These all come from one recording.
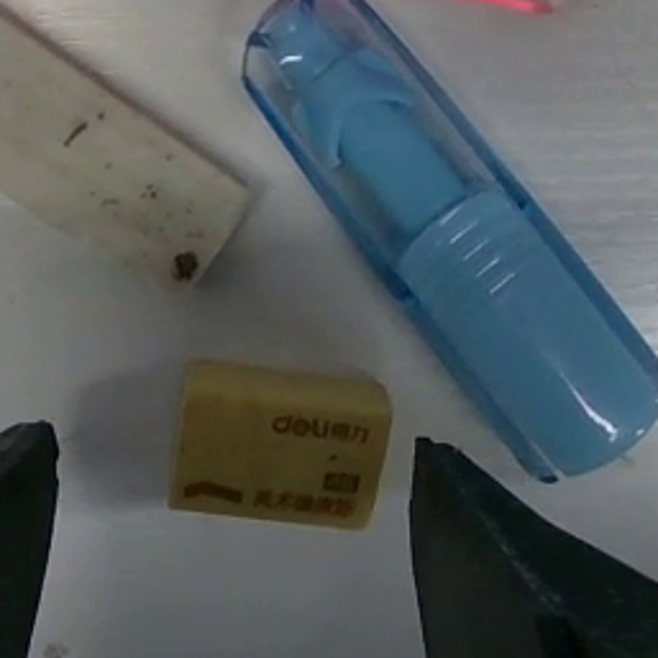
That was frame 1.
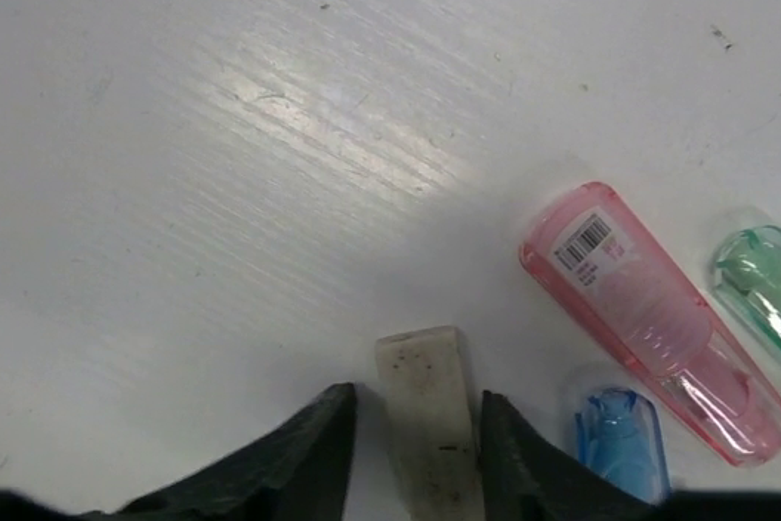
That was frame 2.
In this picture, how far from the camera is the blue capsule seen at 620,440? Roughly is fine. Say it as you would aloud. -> Six inches
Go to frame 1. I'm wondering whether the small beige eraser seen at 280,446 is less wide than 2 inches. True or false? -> True
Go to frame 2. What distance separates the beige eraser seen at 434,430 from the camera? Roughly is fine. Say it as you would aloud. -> Six inches
